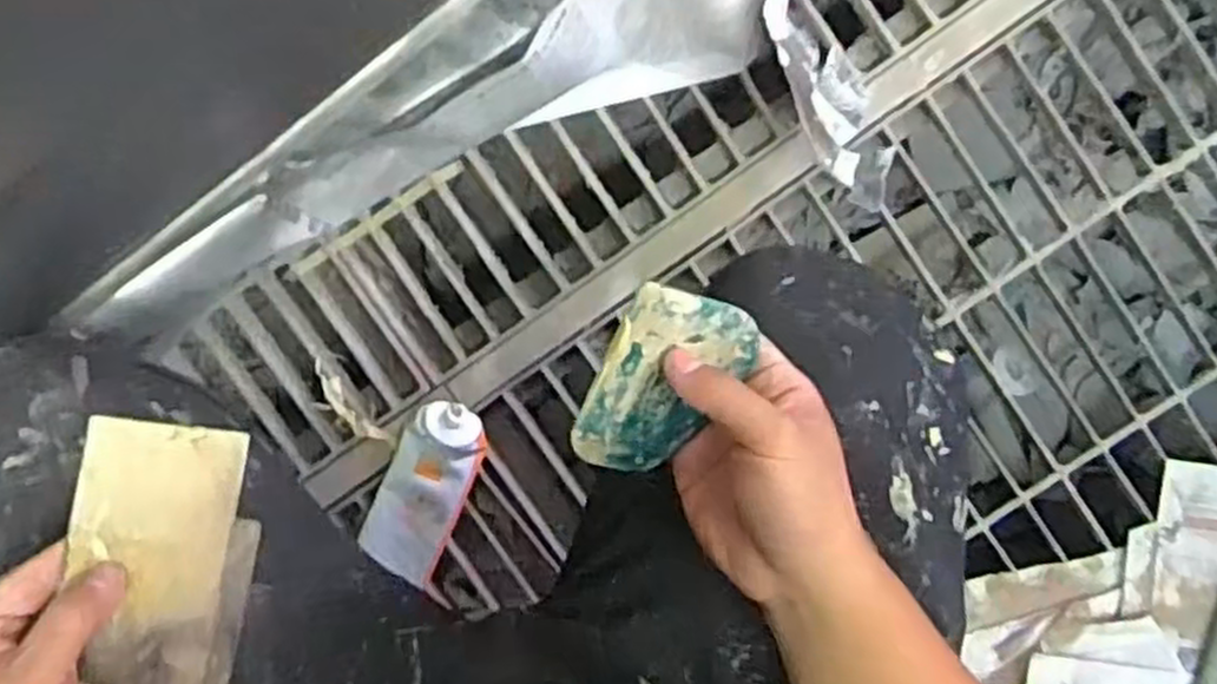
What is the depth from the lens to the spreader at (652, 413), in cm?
44.4
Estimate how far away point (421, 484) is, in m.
0.850
